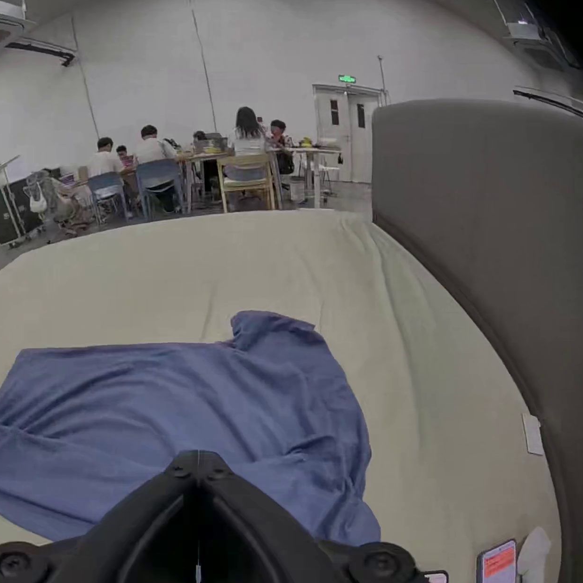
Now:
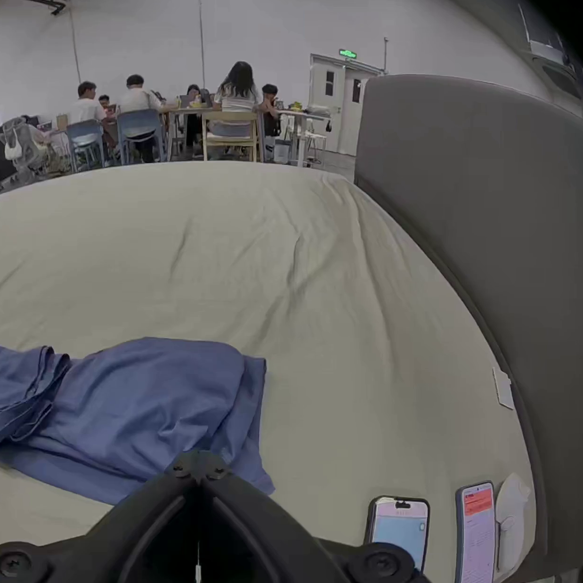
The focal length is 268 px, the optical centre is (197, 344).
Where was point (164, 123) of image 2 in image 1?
[182, 171]
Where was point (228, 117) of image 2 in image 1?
[242, 162]
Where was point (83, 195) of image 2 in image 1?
[108, 258]
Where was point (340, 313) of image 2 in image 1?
[369, 385]
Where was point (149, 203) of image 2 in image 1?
[174, 268]
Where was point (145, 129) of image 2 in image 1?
[164, 179]
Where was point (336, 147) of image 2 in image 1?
[350, 177]
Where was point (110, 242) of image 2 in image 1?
[138, 316]
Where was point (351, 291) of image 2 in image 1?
[380, 357]
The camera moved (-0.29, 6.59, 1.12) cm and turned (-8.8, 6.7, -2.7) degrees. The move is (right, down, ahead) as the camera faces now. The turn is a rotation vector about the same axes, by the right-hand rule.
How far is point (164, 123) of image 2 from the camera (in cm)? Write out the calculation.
Same point in image 1: (182, 171)
Lens distortion: too large to triangulate
Estimated depth ≈ 235.9 cm
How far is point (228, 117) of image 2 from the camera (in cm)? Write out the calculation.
Same point in image 1: (242, 162)
Lens distortion: too large to triangulate
Estimated depth ≈ 199.5 cm
